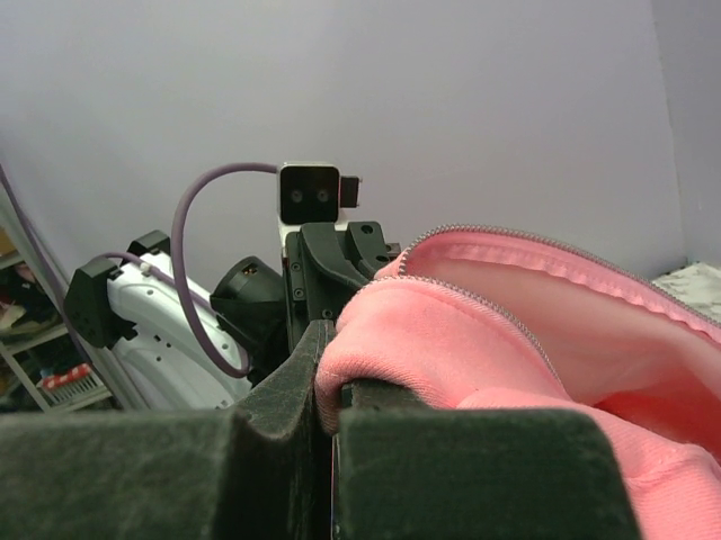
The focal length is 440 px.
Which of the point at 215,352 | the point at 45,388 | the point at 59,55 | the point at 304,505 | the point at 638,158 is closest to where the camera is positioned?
the point at 304,505

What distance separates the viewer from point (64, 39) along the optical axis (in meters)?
0.60

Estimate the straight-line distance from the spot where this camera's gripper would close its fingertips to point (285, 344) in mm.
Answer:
205

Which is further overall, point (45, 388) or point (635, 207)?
point (45, 388)

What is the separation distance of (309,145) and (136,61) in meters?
0.27

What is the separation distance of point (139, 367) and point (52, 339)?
6.978 feet

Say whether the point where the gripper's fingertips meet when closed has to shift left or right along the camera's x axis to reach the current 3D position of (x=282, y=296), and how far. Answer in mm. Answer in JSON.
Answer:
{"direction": "left", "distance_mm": 56}

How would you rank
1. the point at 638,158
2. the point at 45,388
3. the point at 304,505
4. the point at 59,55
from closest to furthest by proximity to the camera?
the point at 304,505
the point at 59,55
the point at 638,158
the point at 45,388

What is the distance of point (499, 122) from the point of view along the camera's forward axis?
715mm

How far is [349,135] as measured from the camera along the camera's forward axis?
693 mm

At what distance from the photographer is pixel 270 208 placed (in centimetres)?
71.4

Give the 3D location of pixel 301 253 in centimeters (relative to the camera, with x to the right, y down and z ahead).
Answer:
(-3.8, -1.2, 27.0)

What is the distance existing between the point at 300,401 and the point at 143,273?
1.273ft

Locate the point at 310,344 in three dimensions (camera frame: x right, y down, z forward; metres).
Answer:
(-0.014, 0.019, 0.118)

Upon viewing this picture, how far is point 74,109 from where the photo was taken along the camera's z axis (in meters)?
0.63

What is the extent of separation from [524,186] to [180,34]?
0.58 meters

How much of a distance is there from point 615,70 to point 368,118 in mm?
414

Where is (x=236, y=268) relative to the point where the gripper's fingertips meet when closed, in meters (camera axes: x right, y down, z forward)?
(-0.094, -0.023, 0.194)

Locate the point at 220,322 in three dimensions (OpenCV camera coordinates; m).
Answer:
(-0.114, 0.039, 0.351)

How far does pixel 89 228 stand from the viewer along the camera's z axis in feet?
2.25

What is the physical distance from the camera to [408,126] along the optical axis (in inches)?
27.53

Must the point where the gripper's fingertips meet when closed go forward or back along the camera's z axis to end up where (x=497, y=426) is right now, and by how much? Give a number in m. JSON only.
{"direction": "back", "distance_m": 0.117}

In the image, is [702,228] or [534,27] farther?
[702,228]

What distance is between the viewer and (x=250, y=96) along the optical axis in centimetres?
65.5

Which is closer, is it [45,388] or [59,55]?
[59,55]

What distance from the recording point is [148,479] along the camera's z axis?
0.03 meters

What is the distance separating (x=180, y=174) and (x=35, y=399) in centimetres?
209.8
